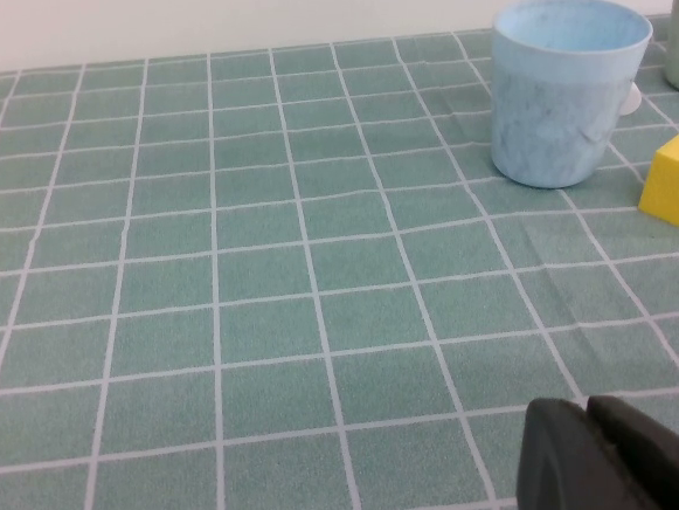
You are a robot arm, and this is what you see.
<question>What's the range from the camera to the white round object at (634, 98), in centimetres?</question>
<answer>approximately 47.3 centimetres</answer>
